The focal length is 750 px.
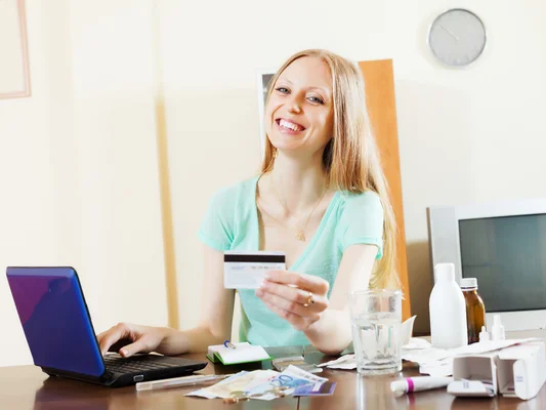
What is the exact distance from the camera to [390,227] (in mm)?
1801

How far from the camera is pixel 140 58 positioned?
3515 millimetres

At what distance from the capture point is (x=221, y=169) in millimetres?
3565

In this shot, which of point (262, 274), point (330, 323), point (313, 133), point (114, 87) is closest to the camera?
point (262, 274)

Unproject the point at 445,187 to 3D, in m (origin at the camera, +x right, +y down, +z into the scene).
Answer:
(0.81, -0.08, 3.53)

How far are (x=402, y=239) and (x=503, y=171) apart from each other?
2.30 ft

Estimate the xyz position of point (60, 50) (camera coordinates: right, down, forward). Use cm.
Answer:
(-101, -74, 358)

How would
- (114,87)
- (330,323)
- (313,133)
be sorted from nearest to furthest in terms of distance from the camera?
(330,323), (313,133), (114,87)

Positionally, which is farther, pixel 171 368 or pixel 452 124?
pixel 452 124

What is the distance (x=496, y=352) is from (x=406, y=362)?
0.86 ft

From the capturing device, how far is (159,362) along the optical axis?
132 cm

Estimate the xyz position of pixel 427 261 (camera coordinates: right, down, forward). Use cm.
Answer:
(73, 27, 352)

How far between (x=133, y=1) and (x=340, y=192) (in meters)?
2.11

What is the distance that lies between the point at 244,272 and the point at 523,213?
7.31 ft

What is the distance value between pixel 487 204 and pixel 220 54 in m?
1.43

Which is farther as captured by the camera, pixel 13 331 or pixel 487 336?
pixel 13 331

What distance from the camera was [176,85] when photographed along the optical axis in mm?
3589

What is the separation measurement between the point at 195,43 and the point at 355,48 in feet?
2.52

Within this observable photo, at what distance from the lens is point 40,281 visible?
4.02 feet

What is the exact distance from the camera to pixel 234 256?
114 cm

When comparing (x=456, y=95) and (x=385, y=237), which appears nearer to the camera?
(x=385, y=237)

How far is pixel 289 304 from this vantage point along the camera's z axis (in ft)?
3.73

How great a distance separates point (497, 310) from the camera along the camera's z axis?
3.04m
